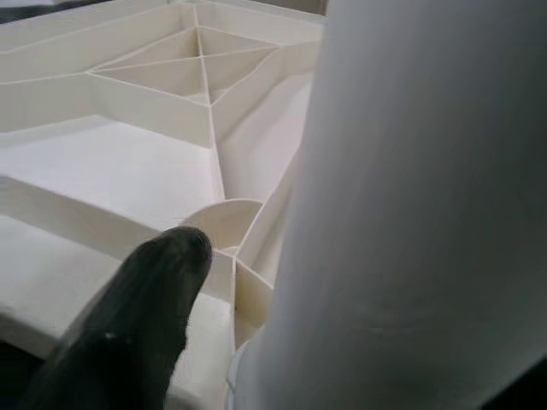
Can you tell if the spot at pixel column 500, row 61 is more than 12 cm away from the camera? Return a boolean. false
I'm wondering how far the spot at pixel column 199, row 260 is from the spot at pixel column 132, row 299. 2.2 cm
Depth-wise, how much farther is the spot at pixel column 81, row 247 than the spot at pixel column 156, row 283? 9.1 cm
What distance separates the spot at pixel column 426, row 75 from the camera? 5.4 cm
Is the spot at pixel column 199, row 260 farther from the camera than the spot at pixel column 434, row 60, or is it the other way around? the spot at pixel column 199, row 260
